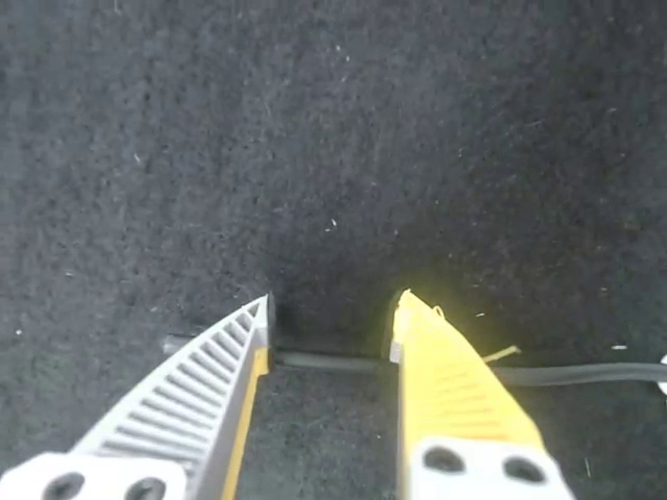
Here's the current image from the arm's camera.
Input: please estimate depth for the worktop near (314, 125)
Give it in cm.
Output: ~11.4 centimeters
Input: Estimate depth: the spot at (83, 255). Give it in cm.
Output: ~12.0 centimeters
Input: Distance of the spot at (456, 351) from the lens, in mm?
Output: ~101 millimeters
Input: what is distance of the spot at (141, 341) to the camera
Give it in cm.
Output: ~12.6 centimeters
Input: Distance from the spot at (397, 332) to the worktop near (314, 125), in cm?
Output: ~5.3 centimeters
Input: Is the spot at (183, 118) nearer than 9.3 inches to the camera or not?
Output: Yep
